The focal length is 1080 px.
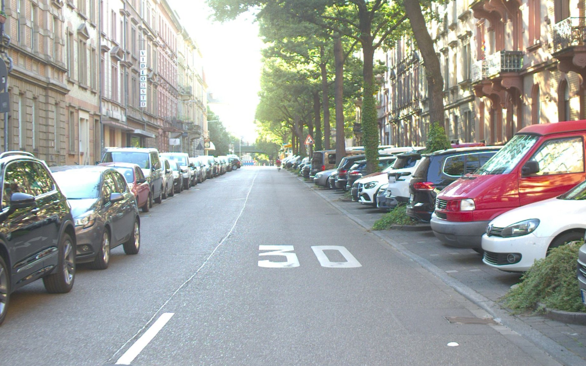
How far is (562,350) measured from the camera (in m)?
8.85

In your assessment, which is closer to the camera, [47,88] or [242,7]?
[242,7]

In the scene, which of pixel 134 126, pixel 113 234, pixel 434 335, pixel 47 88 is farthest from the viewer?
pixel 134 126

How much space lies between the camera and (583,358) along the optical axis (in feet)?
28.0

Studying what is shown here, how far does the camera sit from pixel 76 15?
1986 inches

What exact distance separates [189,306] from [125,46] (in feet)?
183

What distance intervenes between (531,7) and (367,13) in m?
7.58

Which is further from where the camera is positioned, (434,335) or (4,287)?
(4,287)

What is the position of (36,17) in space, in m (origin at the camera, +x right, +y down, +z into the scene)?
(-10.00, -6.42, 42.24)

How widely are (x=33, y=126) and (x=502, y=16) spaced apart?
22.0 meters

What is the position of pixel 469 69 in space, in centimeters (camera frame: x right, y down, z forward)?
(955, -610, 5847)

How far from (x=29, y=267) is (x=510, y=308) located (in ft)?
16.0

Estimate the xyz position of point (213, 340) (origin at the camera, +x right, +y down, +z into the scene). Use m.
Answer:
(-0.68, 1.35, 9.31)

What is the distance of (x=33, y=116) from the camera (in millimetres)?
41960

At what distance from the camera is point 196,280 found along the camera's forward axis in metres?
14.0

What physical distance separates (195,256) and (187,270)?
2.14 meters

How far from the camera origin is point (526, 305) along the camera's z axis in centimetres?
1073

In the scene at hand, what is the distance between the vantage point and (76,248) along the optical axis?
12830 millimetres

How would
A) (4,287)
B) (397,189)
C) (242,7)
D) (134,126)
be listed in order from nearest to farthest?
(4,287) → (397,189) → (242,7) → (134,126)

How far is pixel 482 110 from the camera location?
55.1 meters

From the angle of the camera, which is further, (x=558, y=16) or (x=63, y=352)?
(x=558, y=16)

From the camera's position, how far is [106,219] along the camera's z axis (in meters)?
15.2

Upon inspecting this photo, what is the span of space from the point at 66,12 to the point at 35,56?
248 inches
